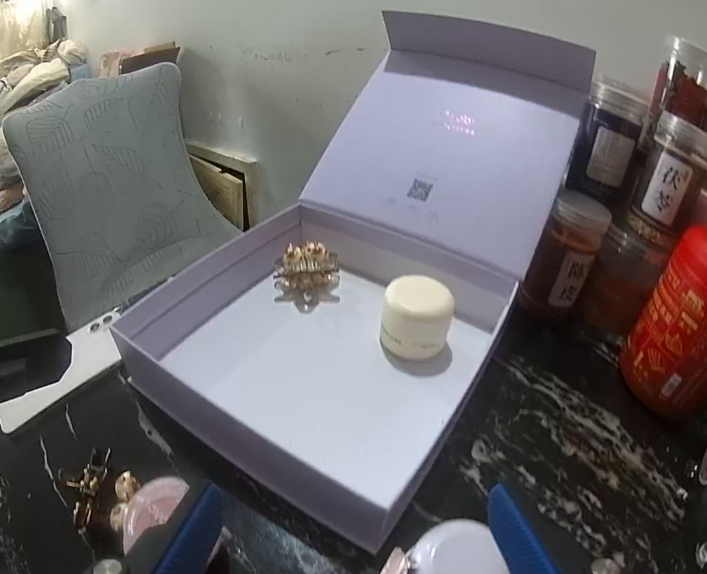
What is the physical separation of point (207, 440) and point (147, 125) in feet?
2.842

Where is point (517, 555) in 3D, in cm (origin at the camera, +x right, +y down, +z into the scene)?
(4.2, 6.4, 8.0)

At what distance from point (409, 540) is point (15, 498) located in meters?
0.280

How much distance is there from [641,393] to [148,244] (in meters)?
0.941

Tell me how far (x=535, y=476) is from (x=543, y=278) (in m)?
0.186

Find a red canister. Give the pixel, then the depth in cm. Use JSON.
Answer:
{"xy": [701, 325], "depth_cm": 23.0}

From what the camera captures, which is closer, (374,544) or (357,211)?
(374,544)

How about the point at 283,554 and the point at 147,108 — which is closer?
the point at 283,554

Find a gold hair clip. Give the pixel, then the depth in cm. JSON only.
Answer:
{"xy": [303, 275], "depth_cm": 35.8}

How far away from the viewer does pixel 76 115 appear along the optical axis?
0.713 metres

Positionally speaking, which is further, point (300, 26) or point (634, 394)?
point (300, 26)

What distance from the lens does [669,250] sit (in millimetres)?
295

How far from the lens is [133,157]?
0.821 m

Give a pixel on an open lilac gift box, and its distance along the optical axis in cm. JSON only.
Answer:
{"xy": [426, 459], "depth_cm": 19.7}

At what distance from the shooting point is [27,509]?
18.7 centimetres

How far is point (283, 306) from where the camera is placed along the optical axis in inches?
14.24

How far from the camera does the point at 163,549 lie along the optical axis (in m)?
0.069

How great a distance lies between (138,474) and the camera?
224mm

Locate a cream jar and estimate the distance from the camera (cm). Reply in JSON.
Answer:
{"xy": [417, 319], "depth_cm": 29.0}

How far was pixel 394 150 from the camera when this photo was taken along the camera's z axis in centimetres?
38.6

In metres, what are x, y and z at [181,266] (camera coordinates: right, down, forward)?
(-0.390, -0.060, 0.887)

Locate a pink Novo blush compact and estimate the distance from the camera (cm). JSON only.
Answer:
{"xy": [155, 506], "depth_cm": 17.9}
